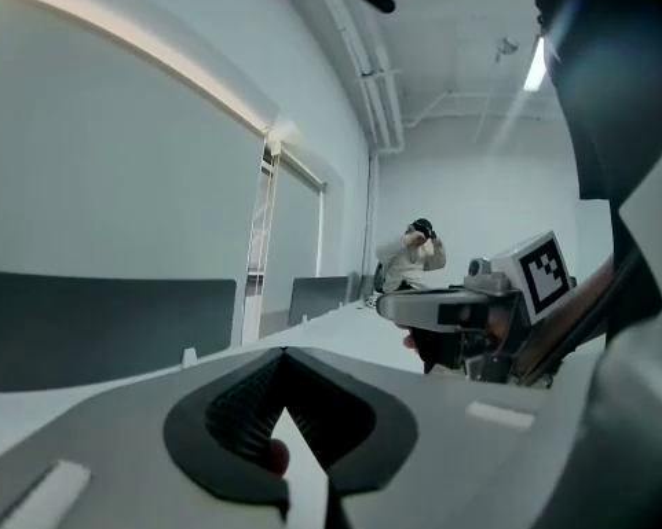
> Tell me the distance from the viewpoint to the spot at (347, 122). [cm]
186.1 centimetres
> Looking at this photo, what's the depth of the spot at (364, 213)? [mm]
2580 millimetres
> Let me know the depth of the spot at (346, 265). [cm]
189.5 centimetres
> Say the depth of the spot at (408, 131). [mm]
2869 millimetres
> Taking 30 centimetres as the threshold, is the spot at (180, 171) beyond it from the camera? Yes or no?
Yes
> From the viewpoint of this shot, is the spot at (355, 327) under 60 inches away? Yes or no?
Yes
